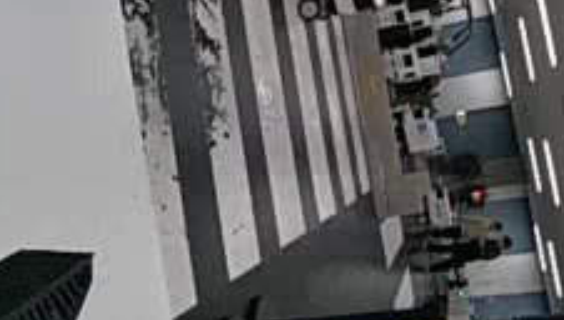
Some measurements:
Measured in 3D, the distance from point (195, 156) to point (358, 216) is 3.38 m.
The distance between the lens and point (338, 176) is 4.92 m.
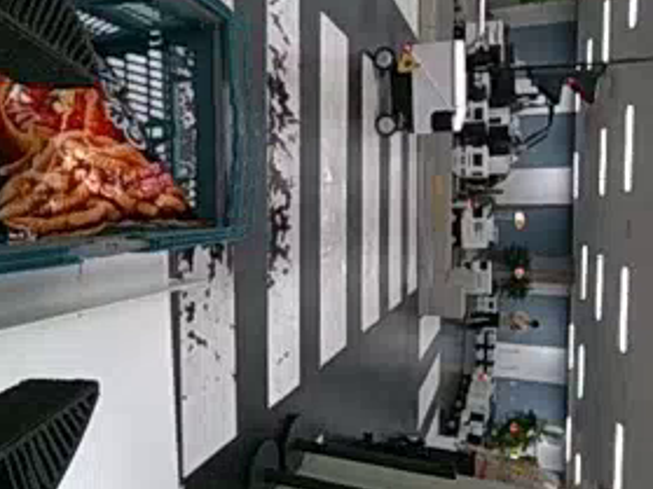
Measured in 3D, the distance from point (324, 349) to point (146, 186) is 3.05 m.
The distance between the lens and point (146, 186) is 0.39 m.
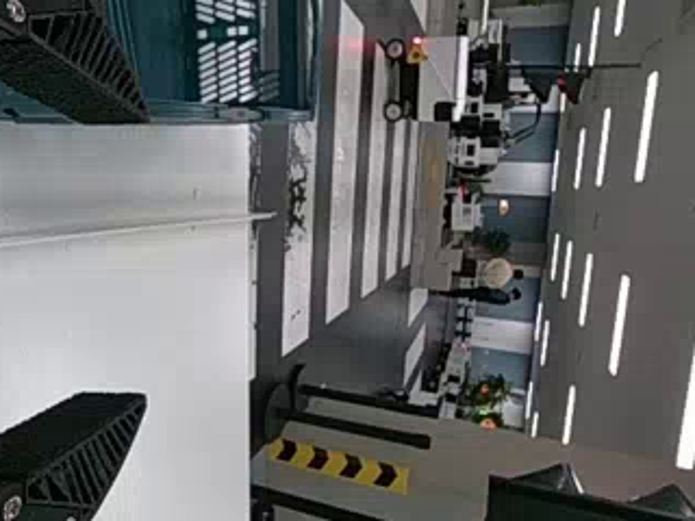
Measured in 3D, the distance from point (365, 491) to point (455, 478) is 0.48 m.
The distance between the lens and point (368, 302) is 4.58 m.
